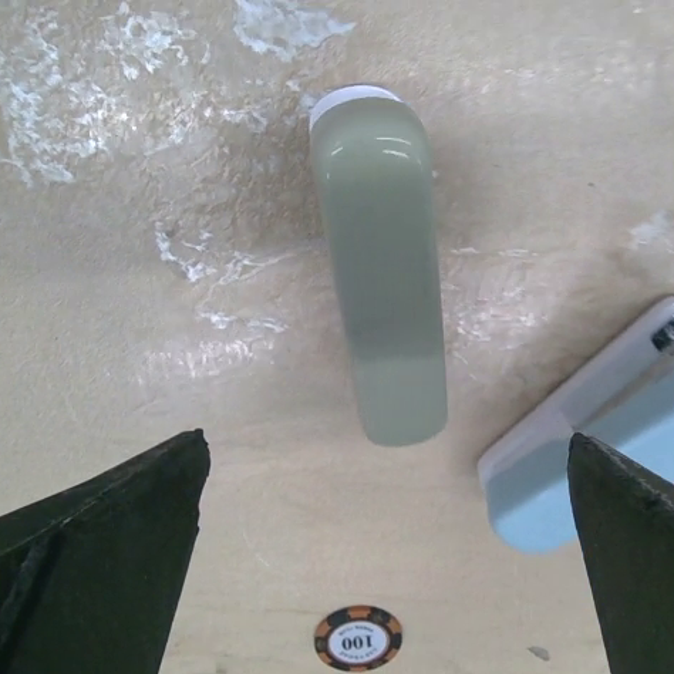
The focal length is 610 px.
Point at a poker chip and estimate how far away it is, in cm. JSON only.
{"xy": [359, 633], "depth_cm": 27.6}
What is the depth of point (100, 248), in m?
0.20
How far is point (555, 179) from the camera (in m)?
0.20
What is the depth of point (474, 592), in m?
0.28
